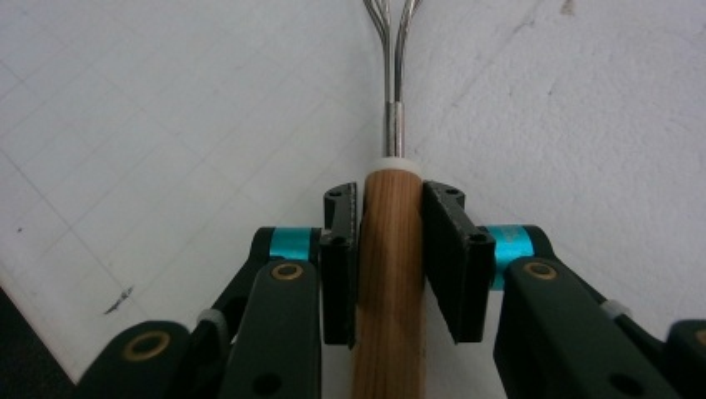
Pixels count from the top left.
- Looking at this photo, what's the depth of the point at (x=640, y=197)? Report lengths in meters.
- 0.107 meters
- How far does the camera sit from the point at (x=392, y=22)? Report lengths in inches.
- 5.8 inches
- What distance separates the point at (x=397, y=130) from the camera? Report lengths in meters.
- 0.119 meters
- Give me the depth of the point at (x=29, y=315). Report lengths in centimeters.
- 11.3 centimeters
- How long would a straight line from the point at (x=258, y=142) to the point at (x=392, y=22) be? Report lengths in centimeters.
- 7.3 centimeters
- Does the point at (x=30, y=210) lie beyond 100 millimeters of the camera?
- Yes
